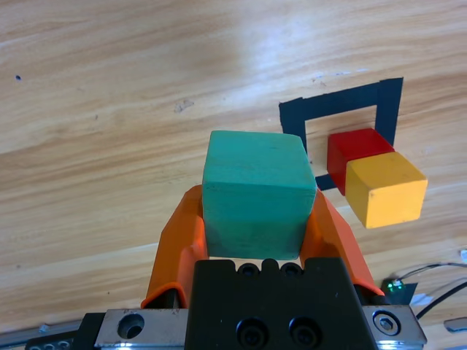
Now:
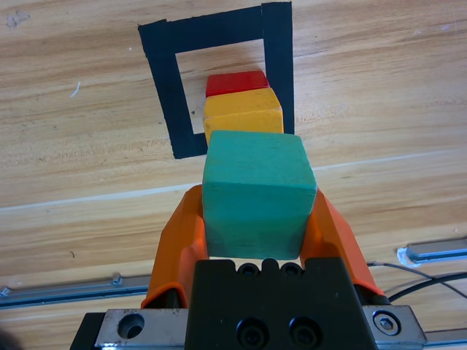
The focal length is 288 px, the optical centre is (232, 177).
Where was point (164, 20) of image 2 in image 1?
[300, 97]
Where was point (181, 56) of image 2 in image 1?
[309, 122]
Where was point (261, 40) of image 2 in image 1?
[375, 106]
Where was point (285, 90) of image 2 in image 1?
[387, 140]
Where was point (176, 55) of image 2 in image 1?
[306, 121]
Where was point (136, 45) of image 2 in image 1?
[274, 117]
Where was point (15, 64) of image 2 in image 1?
[174, 138]
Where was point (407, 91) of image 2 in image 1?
out of view
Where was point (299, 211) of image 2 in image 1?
on the gripper
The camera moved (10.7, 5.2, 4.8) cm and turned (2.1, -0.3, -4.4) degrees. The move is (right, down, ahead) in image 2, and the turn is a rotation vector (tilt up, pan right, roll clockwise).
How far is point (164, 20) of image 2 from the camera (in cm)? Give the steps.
Same point in image 1: (300, 97)
Lens distortion: small
With the camera's turn undone = (300, 97) rotated by (-2.1, 0.3, 4.4) degrees = (306, 114)
Disparity in x = 306 - 164 = 142 px
Pixels from centre = 306 - 232 = 74 px
Depth = (focal length · move right - pixels from centre · move ahead) / disparity = (288 · 10.7 - 74 · 4.8) / 142 = (3081.6 - 355.2) / 142 = 2726.4 / 142 = 19.2 cm
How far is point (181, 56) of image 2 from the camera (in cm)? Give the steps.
Same point in image 1: (309, 122)
Lens distortion: small
With the camera's turn undone = (309, 122) rotated by (-2.1, 0.3, 4.4) degrees = (314, 139)
Disparity in x = 314 - 181 = 133 px
Pixels from centre = 314 - 232 = 82 px
Depth = (focal length · move right - pixels from centre · move ahead) / disparity = (288 · 10.7 - 82 · 4.8) / 133 = (3081.6 - 393.6) / 133 = 2688 / 133 = 20.2 cm
